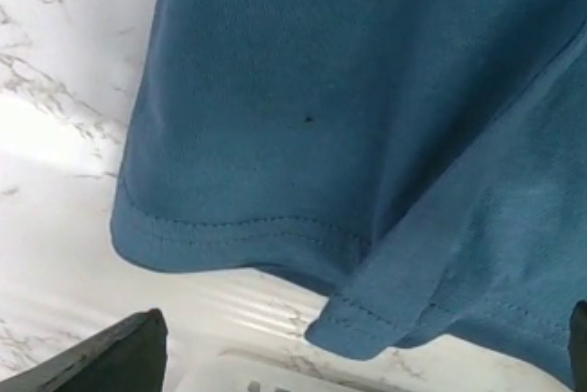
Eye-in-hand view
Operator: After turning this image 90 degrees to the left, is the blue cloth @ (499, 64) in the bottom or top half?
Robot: Top.
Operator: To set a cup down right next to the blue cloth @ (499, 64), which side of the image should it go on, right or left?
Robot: Right.
